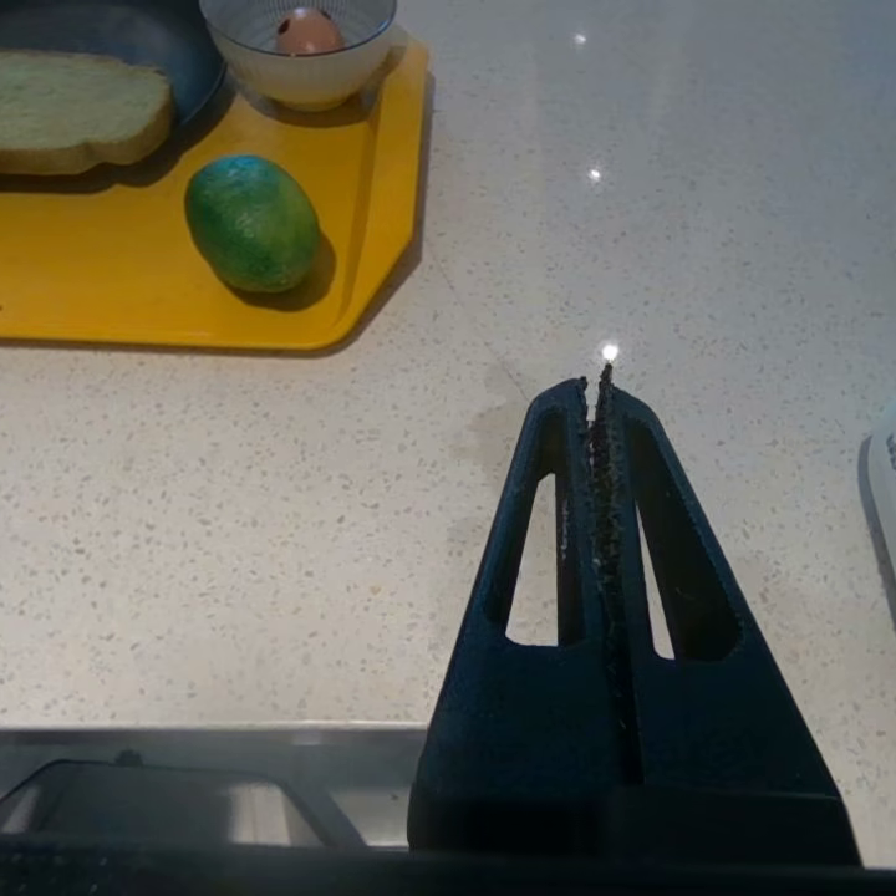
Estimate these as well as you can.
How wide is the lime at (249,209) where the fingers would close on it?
6.0 cm

